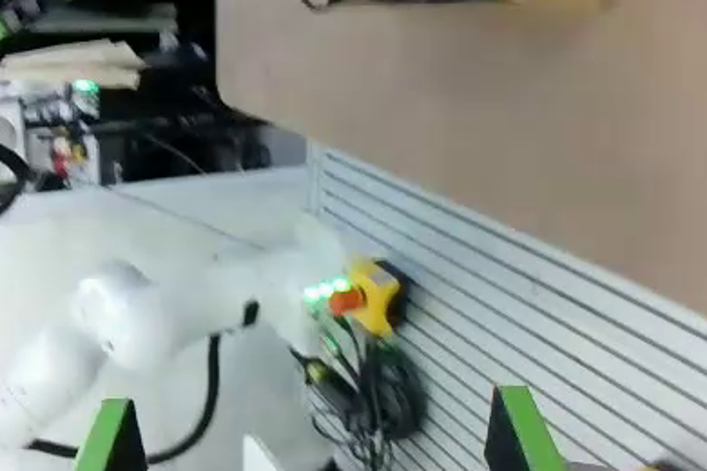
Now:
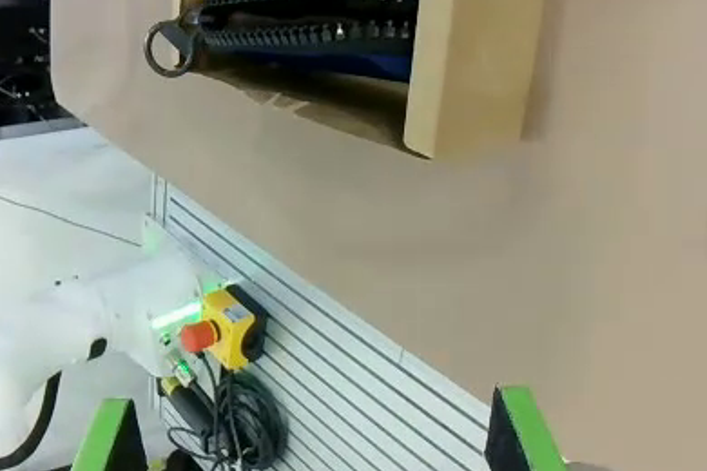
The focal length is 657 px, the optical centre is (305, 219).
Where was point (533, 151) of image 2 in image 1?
[608, 18]
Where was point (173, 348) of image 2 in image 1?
[321, 323]
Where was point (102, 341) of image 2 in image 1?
[255, 305]
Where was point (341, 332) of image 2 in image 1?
[478, 282]
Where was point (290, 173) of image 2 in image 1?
[424, 98]
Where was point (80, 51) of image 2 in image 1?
[243, 48]
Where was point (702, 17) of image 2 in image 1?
out of view
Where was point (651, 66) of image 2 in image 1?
out of view
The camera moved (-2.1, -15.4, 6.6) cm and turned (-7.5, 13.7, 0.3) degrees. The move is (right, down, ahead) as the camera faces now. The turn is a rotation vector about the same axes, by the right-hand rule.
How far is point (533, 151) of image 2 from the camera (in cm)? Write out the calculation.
Match in image 1: (608, 18)
Lens distortion: too large to triangulate
Estimated depth ≈ 35.5 cm
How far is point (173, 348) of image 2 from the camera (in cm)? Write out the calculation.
Match in image 1: (321, 323)
Lens distortion: small
With the camera's turn undone = (321, 323) rotated by (7.5, -13.7, -0.3) degrees = (163, 237)
Shift in y = 237 - 348 = -111 px
Pixels from centre = 237 - 219 = 18 px
Depth = (focal length * move down - pixels from centre * move ahead) / shift = (657 * (-15.4) - 18 * 6.6) / (-111) = (-10117.8 - 118.8) / (-111) = -10236.6 / (-111) = 92.2 cm
